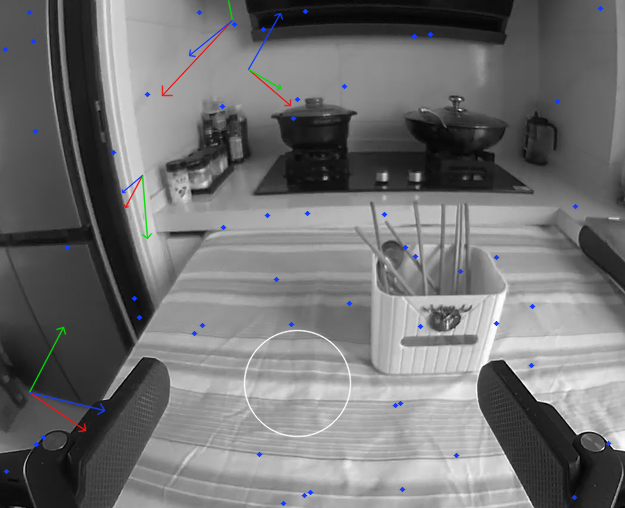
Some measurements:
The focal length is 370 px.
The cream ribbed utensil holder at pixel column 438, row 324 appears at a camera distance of 40.5cm.
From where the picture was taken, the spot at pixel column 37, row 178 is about 78.6cm away.
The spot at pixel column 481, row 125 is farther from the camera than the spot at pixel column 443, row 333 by 48.0cm.
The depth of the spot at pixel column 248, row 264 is 72.7cm.
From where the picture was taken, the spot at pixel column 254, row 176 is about 109.0cm away.
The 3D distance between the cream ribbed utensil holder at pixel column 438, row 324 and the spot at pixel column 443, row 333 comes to 1.8cm.
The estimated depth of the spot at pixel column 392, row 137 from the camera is 130.4cm.
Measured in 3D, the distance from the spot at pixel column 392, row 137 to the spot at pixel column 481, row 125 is 45.1cm.
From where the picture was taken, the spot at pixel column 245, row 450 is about 36.3cm away.
